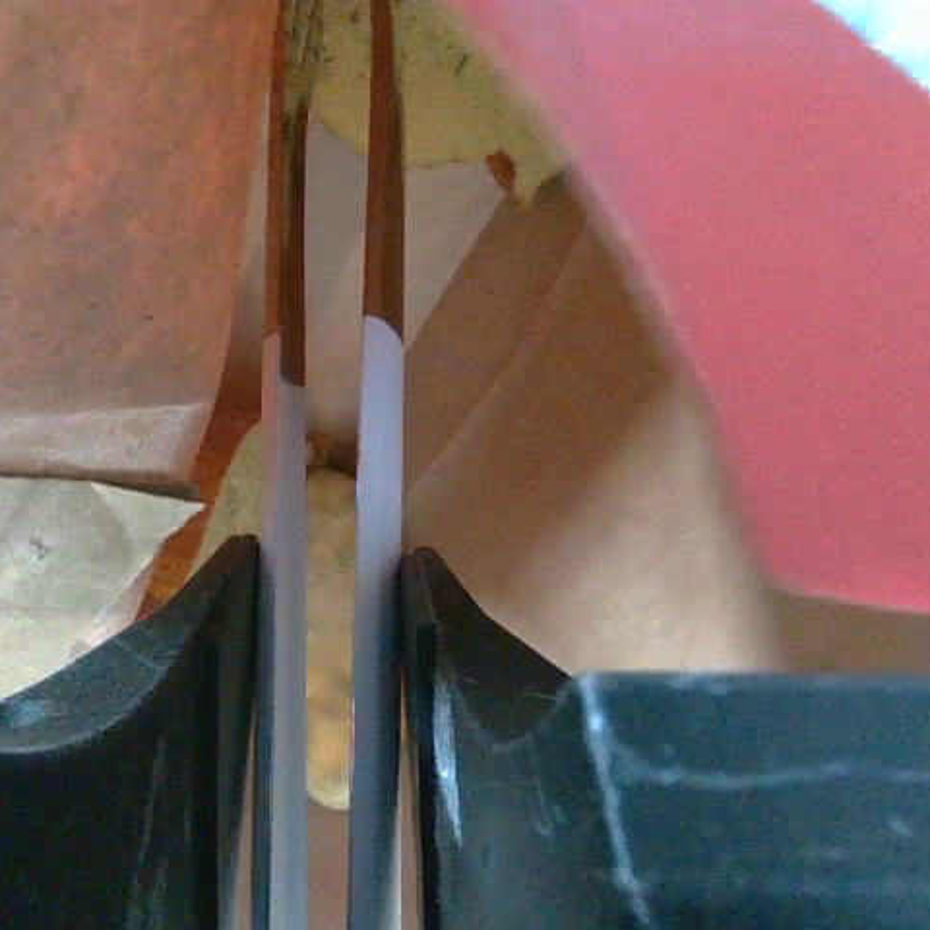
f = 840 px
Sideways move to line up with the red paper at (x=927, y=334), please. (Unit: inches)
Maybe 5 inches right.
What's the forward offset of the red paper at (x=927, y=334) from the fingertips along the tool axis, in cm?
That'd be 6 centimetres.
